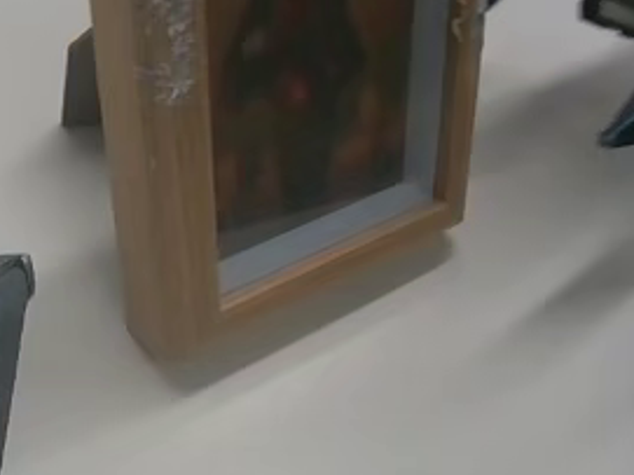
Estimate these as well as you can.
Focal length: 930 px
Prompt: Tell me which of the surface at (155, 136) and the surface at (232, 359) sits nearer to the lens.
Response: The surface at (155, 136).

Prompt: Is the surface at (345, 274) less than 20 inches away from where the picture was taken? Reply YES or NO.
Response: YES.

Prompt: Less than 20 inches between the lens and the surface at (274, 108)? Reply YES or NO.
Response: YES.

Prompt: What's the depth to the surface at (501, 312)?
Response: 11.6 inches.

Prompt: Does the camera see the surface at (197, 270) from a shorter distance than the surface at (419, 232)? Reply YES or NO.
Response: YES.

Prompt: Estimate the distance that separates the surface at (197, 270) and the surface at (232, 359).
Response: 1.6 inches.

